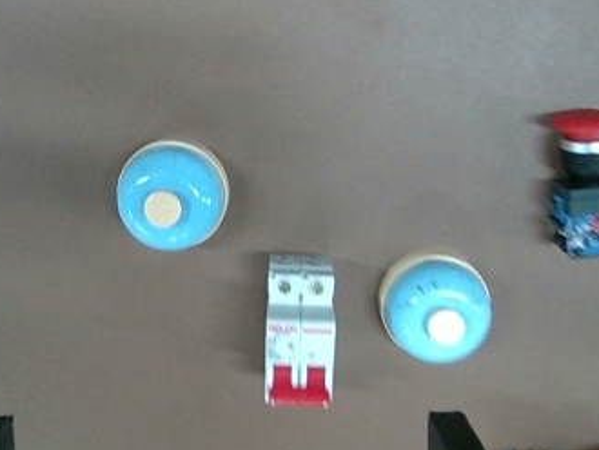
How far away from the viewer does pixel (x=373, y=262) sit?
[a] 161.4 cm
[b] 82.9 cm
[c] 42.6 cm
[d] 314.2 cm
[c] 42.6 cm
Can you tell me whether pixel (x=316, y=318) or pixel (x=49, y=303) is closer to the camera?
[a] pixel (x=49, y=303)
[b] pixel (x=316, y=318)
[b] pixel (x=316, y=318)
Please report the distance between the lens and pixel (x=9, y=180).
[a] 6.7 cm
[b] 12.3 cm
[c] 40.8 cm
[d] 22.4 cm
[c] 40.8 cm
please estimate depth for pixel (x=296, y=345)
[a] 36.9 cm
[b] 18.9 cm
[a] 36.9 cm
What depth would a depth sensor at the camera report for pixel (x=215, y=380)?
[a] 71.8 cm
[b] 44.5 cm
[c] 27.5 cm
[d] 115.8 cm
[b] 44.5 cm
Would you say pixel (x=576, y=122) lies more than 20 cm from where the camera is?
[a] No
[b] Yes
[b] Yes
